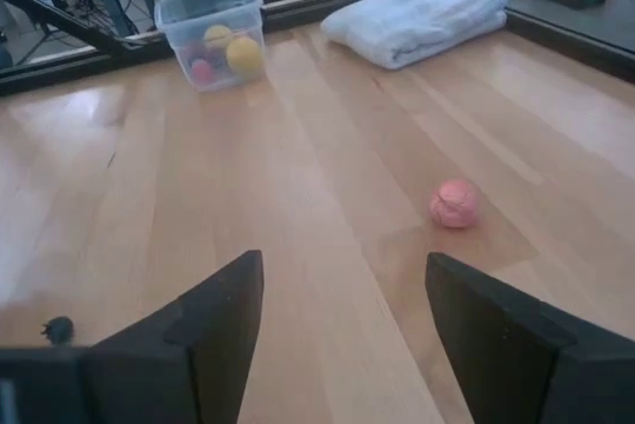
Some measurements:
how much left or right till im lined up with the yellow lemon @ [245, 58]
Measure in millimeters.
left 95 millimetres
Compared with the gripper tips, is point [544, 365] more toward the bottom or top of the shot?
bottom
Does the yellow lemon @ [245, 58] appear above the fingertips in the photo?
yes
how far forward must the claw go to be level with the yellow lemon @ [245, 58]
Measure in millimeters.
approx. 386 millimetres
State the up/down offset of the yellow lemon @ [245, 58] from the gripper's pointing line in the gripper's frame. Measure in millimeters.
up 64 millimetres
